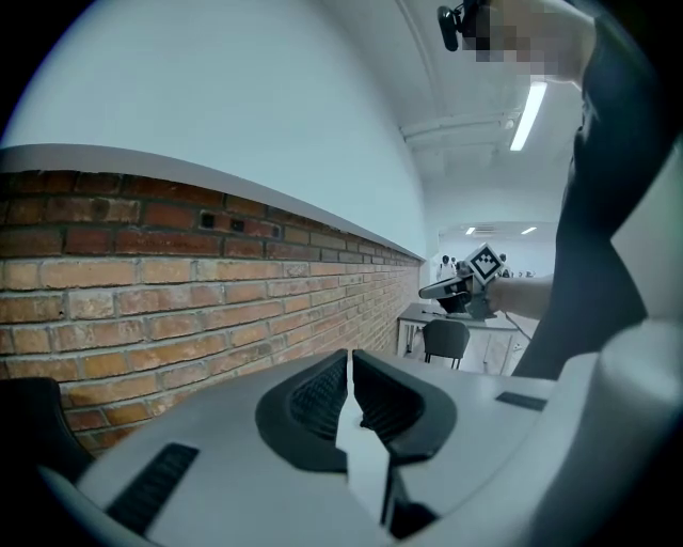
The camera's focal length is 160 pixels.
checking depth order, the point at <352, 212> or the point at <263, 160> nearer the camera? -> point at <263, 160>
Which one is deeper in the image, the point at <477, 209> or the point at <256, 379>? -> point at <477, 209>
Which is farther away in this picture, the point at <264, 245> or the point at <339, 347>? -> point at <339, 347>
Estimate the distance between the camera and the point at <466, 202>. I need it in cm. Number only. -> 243.0
Straight-line distance, the point at <352, 212> to the point at <466, 202>? I need it in cm. Number only. -> 314.4
Between the point at <339, 347> and the point at <256, 379>, how far is it? I need it in cm. Number only. -> 75.5
Give the 3D distance separating the point at <477, 209> and the point at <264, 245>. I need it in cm. Number only. -> 348.3
